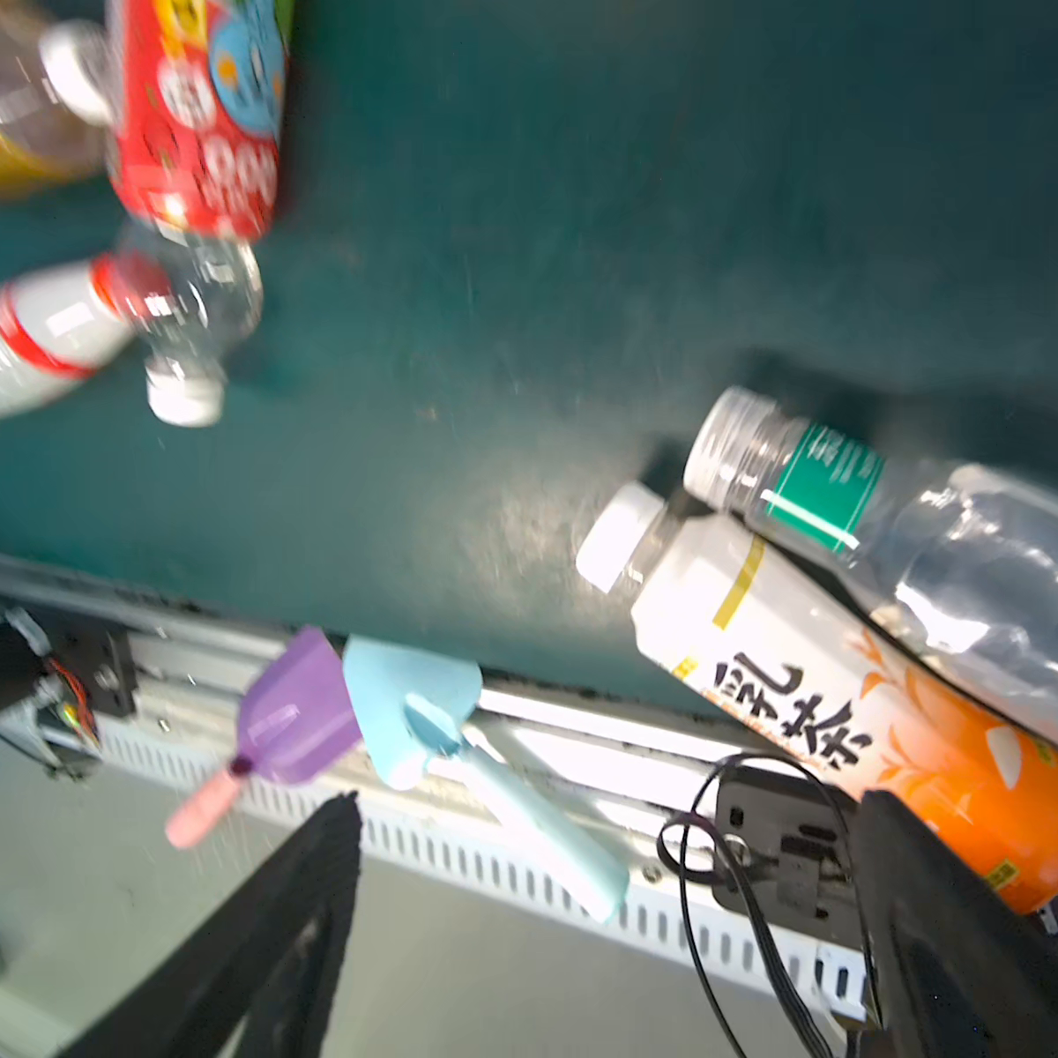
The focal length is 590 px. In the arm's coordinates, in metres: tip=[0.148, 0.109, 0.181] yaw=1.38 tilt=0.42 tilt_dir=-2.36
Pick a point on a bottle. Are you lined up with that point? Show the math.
Bottle: at (742, 626)
Spot straight below the gripper: (711, 562)
Error right in the image ≈ 0.012 m
Error up in the image ≈ -0.019 m
Image right, in the arm's axes = (cos(yaw), sin(yaw)) = (cos(1.38), sin(1.38)) = (0.190, 0.982)
Image up, in the arm's axes = (-sin(yaw), cos(yaw)) = (-0.982, 0.190)
Move = error right × image right + error up × image up = 0.012 × (0.190, 0.982) + (-0.019) × (-0.982, 0.190) = (0.021, 0.008) m
New position = tip + move = (0.148, 0.109) + (0.021, 0.008) = (0.169, 0.117) m
Length of the move = √(0.021² + 0.008²) = 0.022 m
Lined up (within 0.02 m)? 0.022 ≥ 0.02, so no
